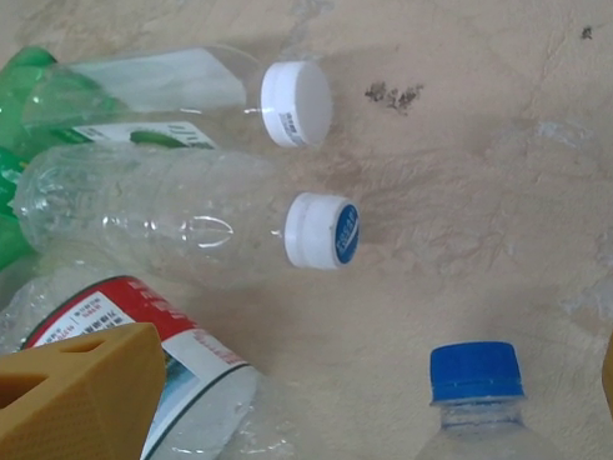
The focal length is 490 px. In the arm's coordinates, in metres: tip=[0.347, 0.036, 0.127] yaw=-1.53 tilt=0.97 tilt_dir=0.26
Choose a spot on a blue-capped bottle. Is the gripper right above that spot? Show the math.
Blue-capped bottle: at (478, 385)
Where the gripper would land: (455, 375)
Gap right in the image ≈ 0.007 m
Gap up in the image ≈ -0.003 m
Image right, in the arm's axes = (cos(yaw), sin(yaw)) = (cos(-1.53), sin(-1.53)) = (0.041, -0.999)
Image up, in the arm's axes = (-sin(yaw), cos(yaw)) = (0.999, 0.041)
Move = gap right · image right + gap up · image up = 0.007 · (0.041, -0.999) + (-0.003) · (0.999, 0.041) = (-0.003, -0.007) m
New position = tip + move = (0.347, 0.036) + (-0.003, -0.007) = (0.344, 0.029) m
Length of the move = √((-0.003)² + (-0.007)²) = 0.008 m
Lined up (within 0.02 m)? 0.008 < 0.02, so yes
